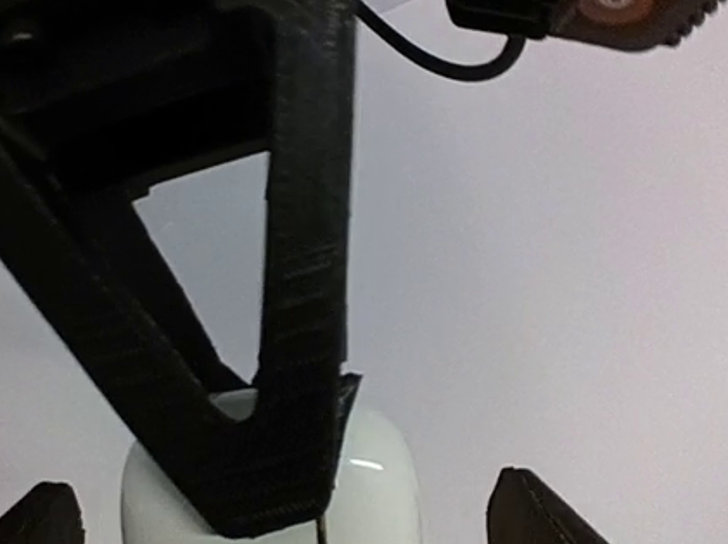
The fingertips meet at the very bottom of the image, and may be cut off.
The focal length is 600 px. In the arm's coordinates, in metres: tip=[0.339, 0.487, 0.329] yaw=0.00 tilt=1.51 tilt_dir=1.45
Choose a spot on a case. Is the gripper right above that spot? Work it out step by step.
Case: at (365, 536)
Spot straight below the gripper: left of the image
Offset right in the image: about -0.011 m (measured in the arm's xy plane; from this camera angle, the point appears right of the landing spot)
Offset up in the image: about -0.013 m
Image right, in the arm's axes = (cos(yaw), sin(yaw)) = (cos(0.00), sin(0.00)) = (1.000, 0.000)
Image up, in the arm's axes = (-sin(yaw), cos(yaw)) = (0.000, 1.000)
Move = offset right * image right + offset up * image up = -0.011 * (1.000, 0.000) + (-0.013) * (0.000, 1.000) = (-0.011, -0.013) m
Goal = tip + move = (0.339, 0.487) + (-0.011, -0.013) = (0.328, 0.474) m
Length of the move = sqrt((-0.011)^2 + (-0.013)^2) = 0.017 m
Lined up (within 0.02 m)? 0.017 < 0.02, so yes
